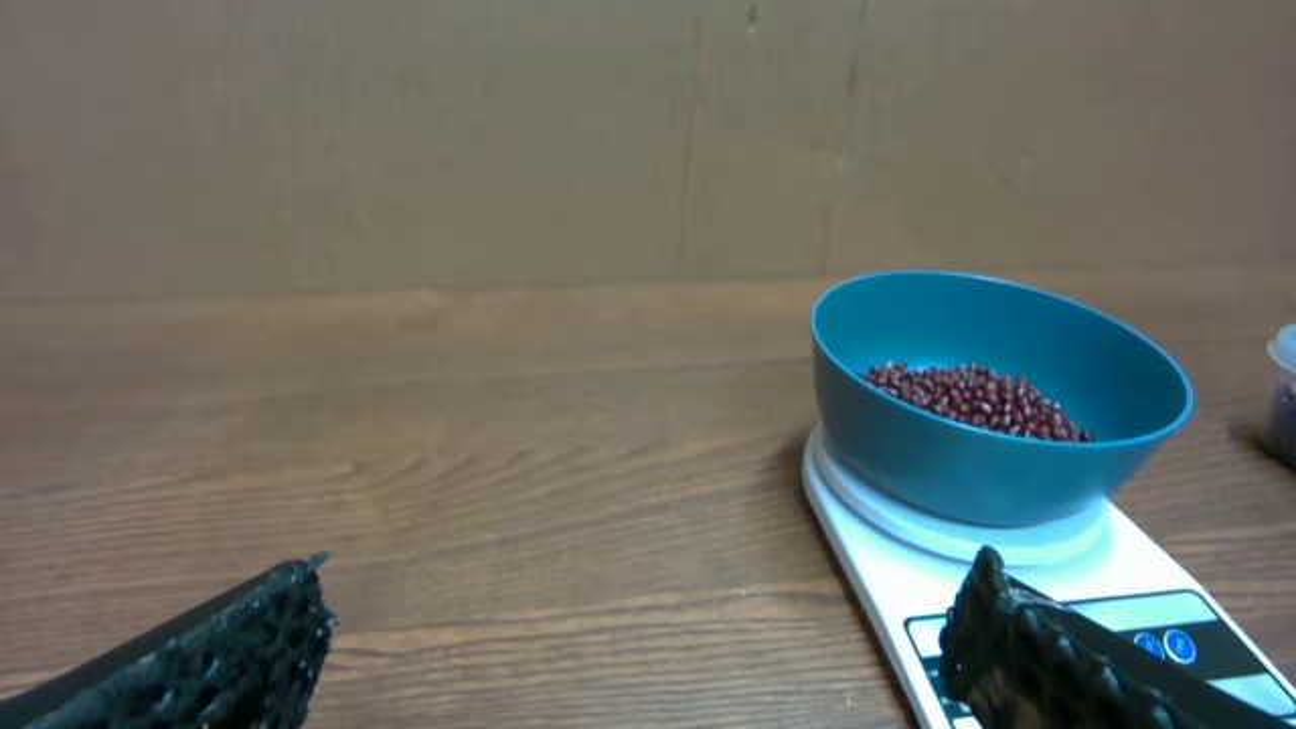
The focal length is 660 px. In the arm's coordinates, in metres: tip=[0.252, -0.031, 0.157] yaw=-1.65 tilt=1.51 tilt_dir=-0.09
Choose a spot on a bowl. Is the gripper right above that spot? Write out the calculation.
Bowl: pixel (916, 316)
Going straight down, the gripper lands: below the picture
Error right in the picture ≈ 0.164 m
Error up in the picture ≈ 0.289 m
Picture right, in the arm's axes = (cos(yaw), sin(yaw)) = (cos(-1.65), sin(-1.65)) = (-0.079, -0.997)
Picture up, in the arm's axes = (-sin(yaw), cos(yaw)) = (0.997, -0.079)
Move = error right × picture right + error up × picture up = 0.164 × (-0.079, -0.997) + 0.289 × (0.997, -0.079) = (0.275, -0.186) m
New position = tip + move = (0.252, -0.031) + (0.275, -0.186) = (0.527, -0.217) m
Length of the move = √(0.275² + (-0.186)²) = 0.332 m
Lined up (within 0.02 m)? 0.332 ≥ 0.02, so no
